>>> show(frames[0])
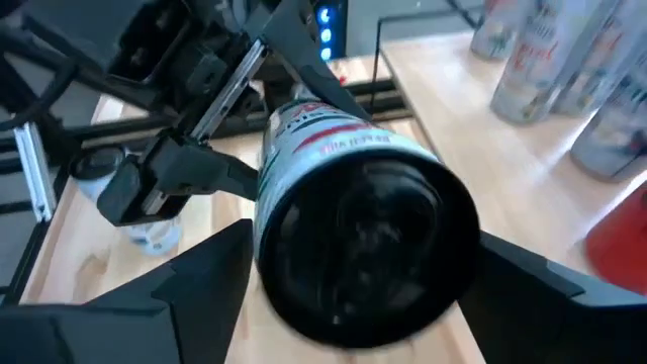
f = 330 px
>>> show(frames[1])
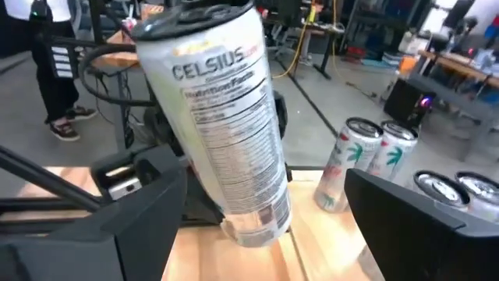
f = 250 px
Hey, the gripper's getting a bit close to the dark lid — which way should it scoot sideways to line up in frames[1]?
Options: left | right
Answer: right
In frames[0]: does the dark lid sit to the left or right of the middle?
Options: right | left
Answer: left
